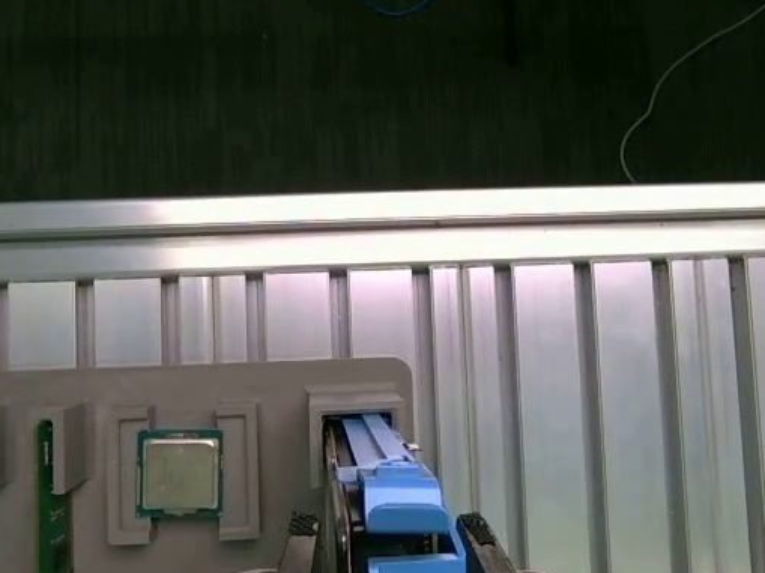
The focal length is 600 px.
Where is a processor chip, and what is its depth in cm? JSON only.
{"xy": [178, 471], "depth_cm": 25.4}
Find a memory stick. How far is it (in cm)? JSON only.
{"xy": [51, 548], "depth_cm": 24.4}
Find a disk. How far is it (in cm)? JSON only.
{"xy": [408, 554], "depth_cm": 12.7}
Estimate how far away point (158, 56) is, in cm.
110.0
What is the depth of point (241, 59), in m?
1.108
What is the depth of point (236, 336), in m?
0.278
